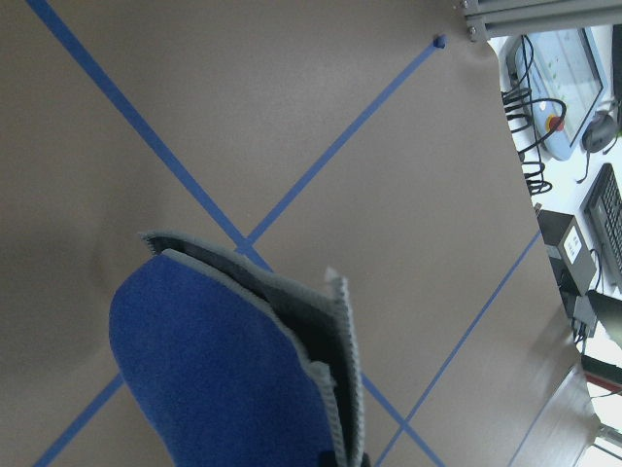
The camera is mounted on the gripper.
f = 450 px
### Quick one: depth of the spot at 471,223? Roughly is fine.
The spot at 471,223 sits about 0.64 metres away.

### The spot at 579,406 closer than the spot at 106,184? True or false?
False

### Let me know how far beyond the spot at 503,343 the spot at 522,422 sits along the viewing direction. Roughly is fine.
Around 0.12 metres deeper.

